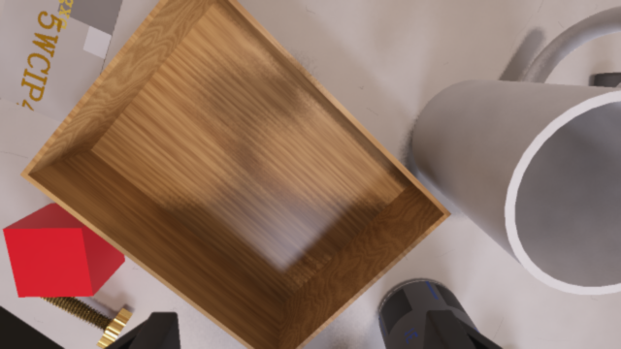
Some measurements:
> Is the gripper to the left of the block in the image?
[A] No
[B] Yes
[A] No
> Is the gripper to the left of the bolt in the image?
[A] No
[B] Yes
[A] No
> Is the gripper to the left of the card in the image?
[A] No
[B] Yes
[A] No
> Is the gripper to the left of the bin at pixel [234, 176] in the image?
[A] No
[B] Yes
[A] No
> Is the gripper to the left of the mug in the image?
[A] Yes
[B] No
[A] Yes
